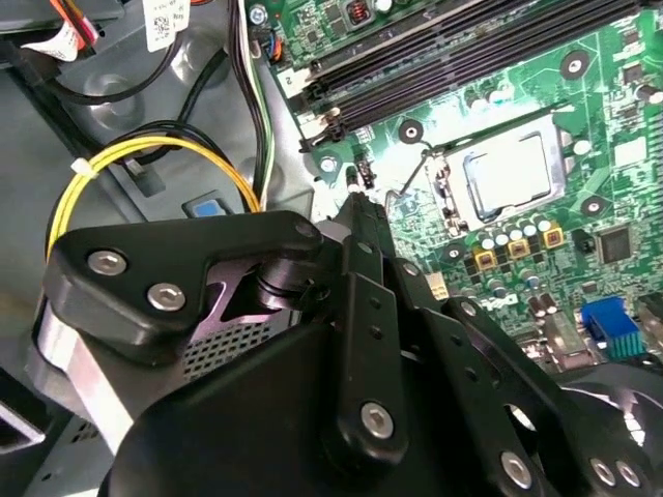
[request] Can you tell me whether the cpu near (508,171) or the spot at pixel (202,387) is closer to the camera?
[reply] It looks like the spot at pixel (202,387) is nearer.
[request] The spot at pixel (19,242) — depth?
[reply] Roughly 6.5 inches from the viewpoint.
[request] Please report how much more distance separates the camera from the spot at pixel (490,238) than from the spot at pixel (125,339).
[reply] That's about 6.1 inches.
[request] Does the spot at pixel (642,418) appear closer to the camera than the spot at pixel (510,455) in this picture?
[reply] no
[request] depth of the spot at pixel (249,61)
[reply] Roughly 7.0 inches.
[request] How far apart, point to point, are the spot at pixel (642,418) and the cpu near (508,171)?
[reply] About 5.1 inches.
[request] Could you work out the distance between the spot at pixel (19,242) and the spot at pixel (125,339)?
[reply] My estimate is 5.3 inches.
